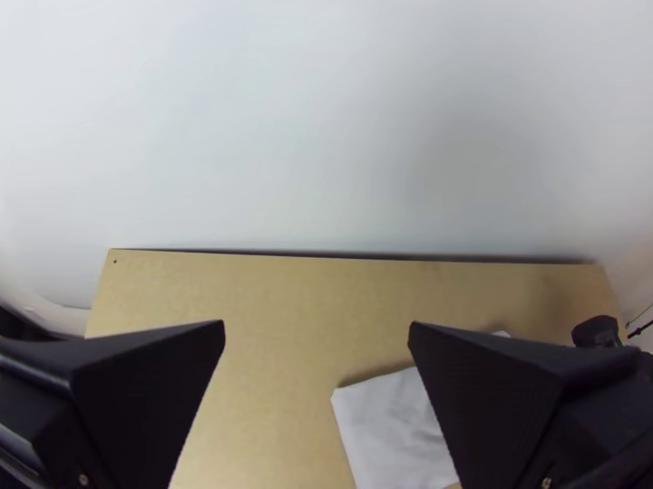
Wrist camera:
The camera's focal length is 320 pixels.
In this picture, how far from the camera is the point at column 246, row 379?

About 40.0 centimetres from the camera.

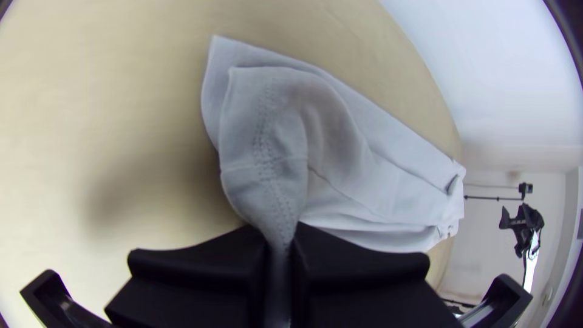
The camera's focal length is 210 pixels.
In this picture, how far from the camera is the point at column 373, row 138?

About 17.4 centimetres from the camera.

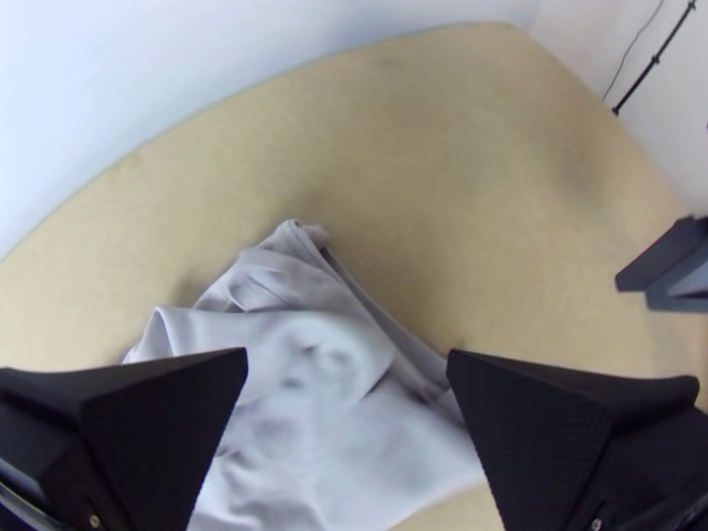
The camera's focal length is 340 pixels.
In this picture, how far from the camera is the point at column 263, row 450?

About 19.1 centimetres from the camera.

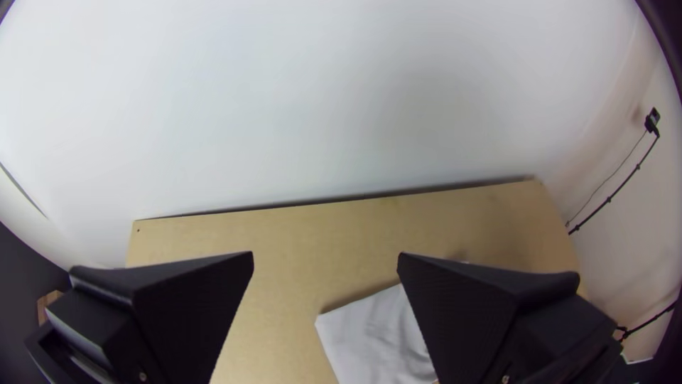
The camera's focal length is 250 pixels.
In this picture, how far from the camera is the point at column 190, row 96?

About 27.8 centimetres from the camera.

